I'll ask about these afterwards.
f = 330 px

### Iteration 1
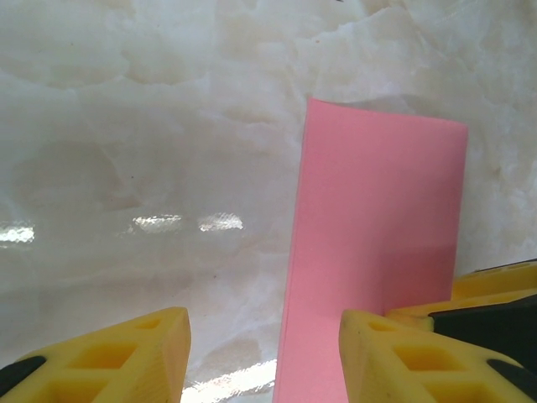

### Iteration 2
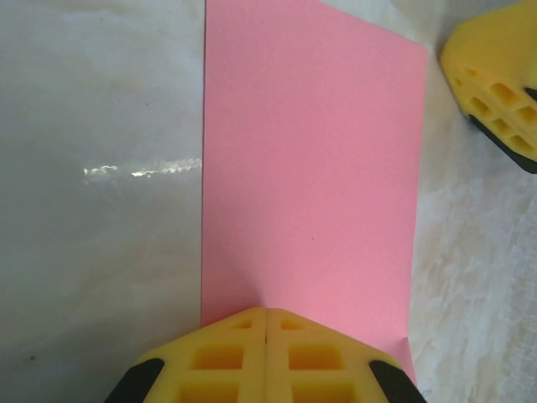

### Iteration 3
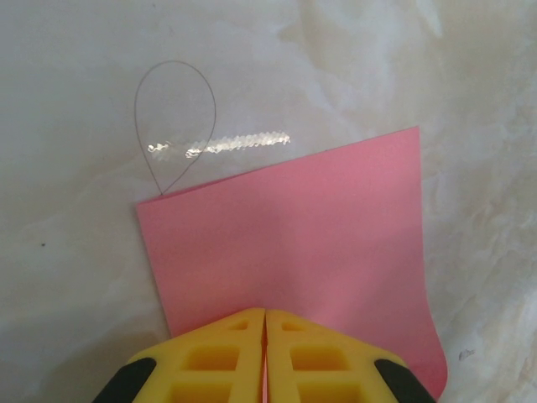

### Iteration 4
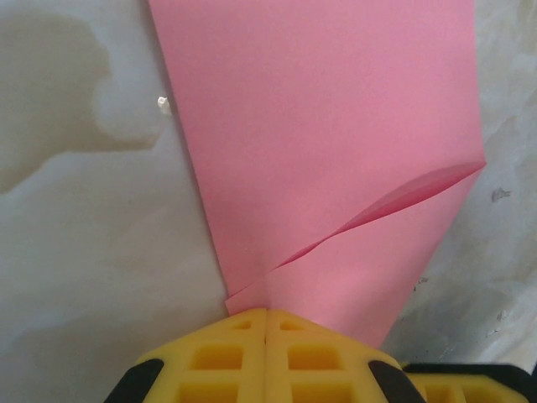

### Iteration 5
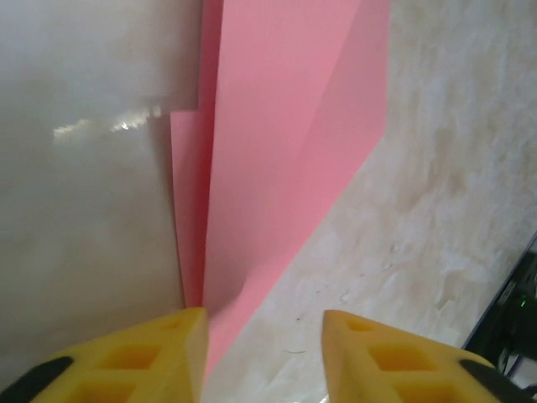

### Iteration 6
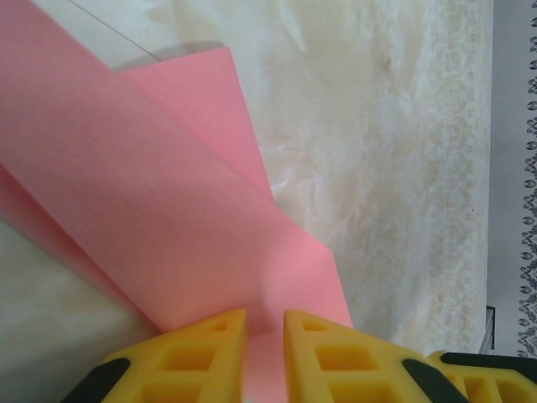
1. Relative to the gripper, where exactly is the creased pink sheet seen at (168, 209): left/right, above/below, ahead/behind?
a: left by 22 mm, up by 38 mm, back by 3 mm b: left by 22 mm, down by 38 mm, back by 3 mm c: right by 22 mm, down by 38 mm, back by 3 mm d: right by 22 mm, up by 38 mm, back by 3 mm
a
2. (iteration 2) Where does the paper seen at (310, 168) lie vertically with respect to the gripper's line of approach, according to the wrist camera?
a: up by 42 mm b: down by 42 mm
a
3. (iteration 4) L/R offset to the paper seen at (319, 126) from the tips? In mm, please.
right by 13 mm
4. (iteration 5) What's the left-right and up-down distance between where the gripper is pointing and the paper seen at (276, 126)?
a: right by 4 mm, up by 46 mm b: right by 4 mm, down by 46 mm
a
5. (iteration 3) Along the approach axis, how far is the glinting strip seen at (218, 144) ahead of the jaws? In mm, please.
7 mm
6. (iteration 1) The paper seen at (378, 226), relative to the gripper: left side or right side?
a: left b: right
b
